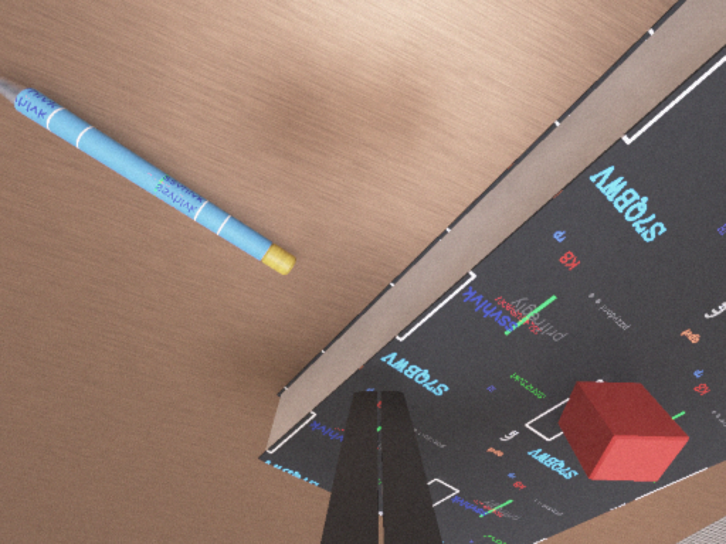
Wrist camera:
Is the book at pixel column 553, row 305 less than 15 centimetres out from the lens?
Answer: Yes
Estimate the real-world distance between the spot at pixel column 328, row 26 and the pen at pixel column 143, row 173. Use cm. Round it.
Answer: 8
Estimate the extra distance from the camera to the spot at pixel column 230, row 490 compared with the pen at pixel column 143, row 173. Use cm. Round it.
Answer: 11
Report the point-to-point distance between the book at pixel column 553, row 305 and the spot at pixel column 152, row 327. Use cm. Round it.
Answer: 17
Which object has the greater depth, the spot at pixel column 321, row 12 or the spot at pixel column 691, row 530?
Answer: spot at pixel column 691, row 530
